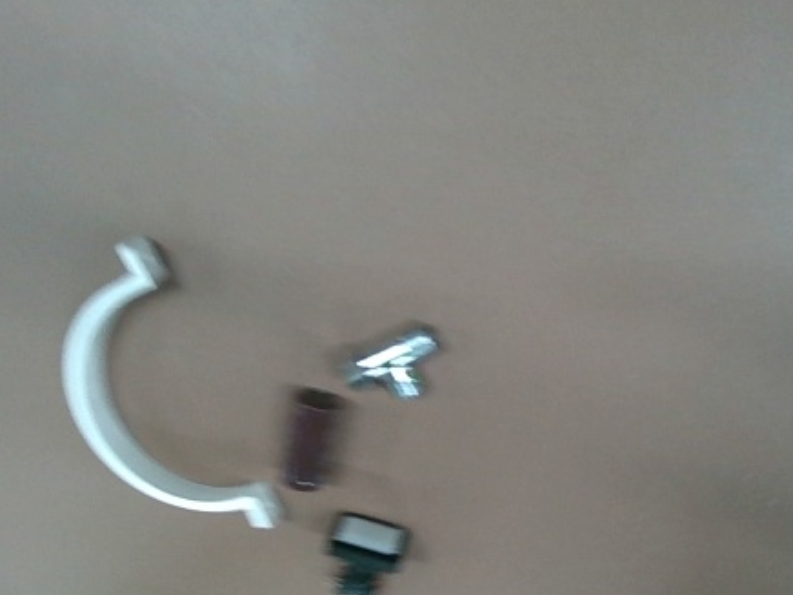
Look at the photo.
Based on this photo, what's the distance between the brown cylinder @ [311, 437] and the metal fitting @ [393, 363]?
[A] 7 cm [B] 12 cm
[A] 7 cm
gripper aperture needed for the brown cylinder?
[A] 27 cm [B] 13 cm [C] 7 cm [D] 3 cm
[D] 3 cm
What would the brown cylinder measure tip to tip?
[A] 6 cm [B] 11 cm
[A] 6 cm
